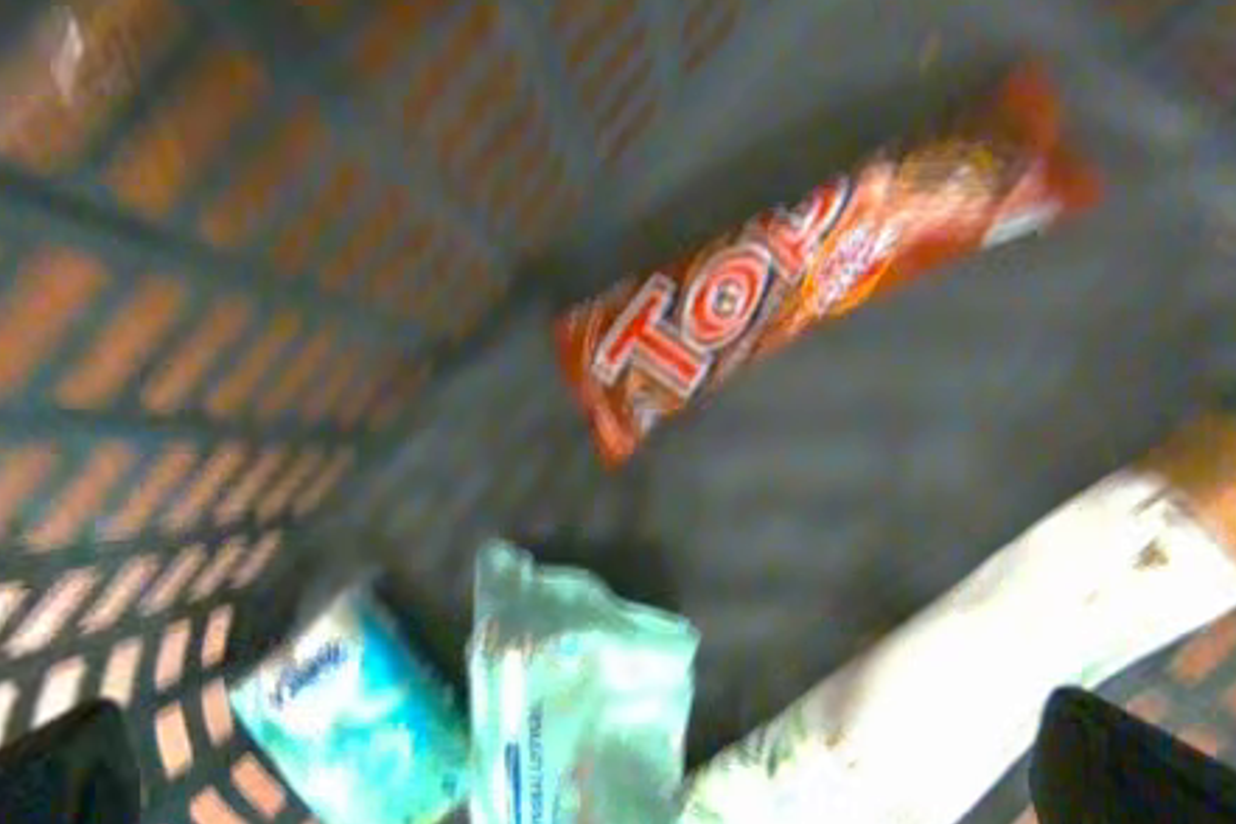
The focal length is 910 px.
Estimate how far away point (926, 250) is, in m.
0.288
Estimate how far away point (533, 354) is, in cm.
30.3
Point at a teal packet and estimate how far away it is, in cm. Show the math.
Position in the image: (578, 654)
Opposite edges: (472, 734), (683, 731)
Apparent size = √((683 - 472)² + (734 - 731)²) = 211 px
True size ≈ 6.5 cm
Distance = focal length × true size / apparent size = 910 × 6.5 / 211 = 28.0 cm
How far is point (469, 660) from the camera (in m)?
0.282
